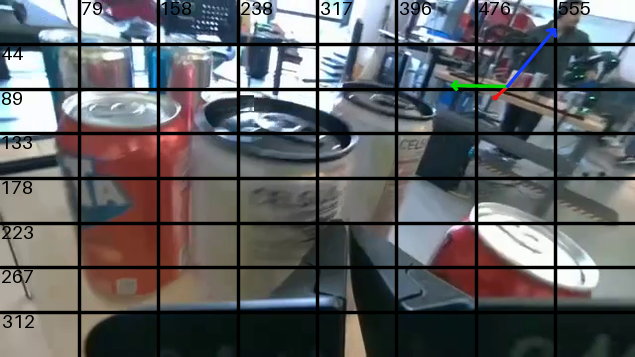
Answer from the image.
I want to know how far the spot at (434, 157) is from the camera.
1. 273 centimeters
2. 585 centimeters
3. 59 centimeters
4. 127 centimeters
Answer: 1.
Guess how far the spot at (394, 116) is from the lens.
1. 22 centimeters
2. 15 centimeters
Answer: 2.
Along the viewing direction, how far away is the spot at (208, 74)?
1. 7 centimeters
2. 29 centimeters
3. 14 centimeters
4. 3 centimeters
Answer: 2.
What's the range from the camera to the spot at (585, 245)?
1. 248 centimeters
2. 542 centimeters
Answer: 1.
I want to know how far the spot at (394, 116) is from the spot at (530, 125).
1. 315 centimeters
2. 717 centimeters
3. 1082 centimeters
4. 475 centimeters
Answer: 1.
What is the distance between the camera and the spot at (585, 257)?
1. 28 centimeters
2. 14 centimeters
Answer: 2.
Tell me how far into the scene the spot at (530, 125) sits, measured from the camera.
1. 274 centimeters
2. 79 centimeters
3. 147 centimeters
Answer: 1.
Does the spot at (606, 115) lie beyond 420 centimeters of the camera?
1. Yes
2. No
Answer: 2.
